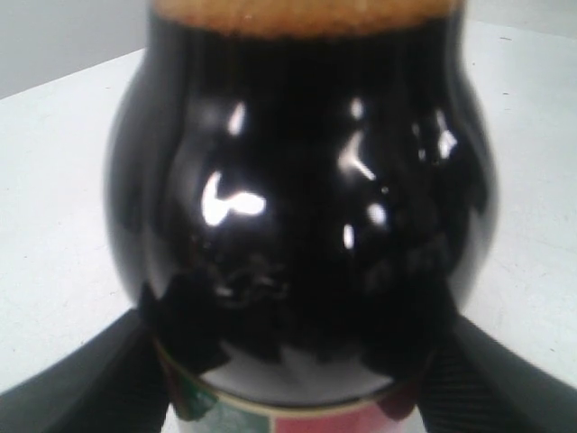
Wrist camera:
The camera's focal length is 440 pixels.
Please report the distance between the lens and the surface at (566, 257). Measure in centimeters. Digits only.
27.1
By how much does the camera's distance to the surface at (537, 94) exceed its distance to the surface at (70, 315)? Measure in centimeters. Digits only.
19.9
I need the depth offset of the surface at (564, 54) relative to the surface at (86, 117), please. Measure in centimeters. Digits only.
8.8
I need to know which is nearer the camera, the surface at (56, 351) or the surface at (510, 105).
surface at (56, 351)
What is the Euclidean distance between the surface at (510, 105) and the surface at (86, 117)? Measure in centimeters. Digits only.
42.0
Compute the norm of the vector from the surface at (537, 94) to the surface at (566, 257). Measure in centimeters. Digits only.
24.4
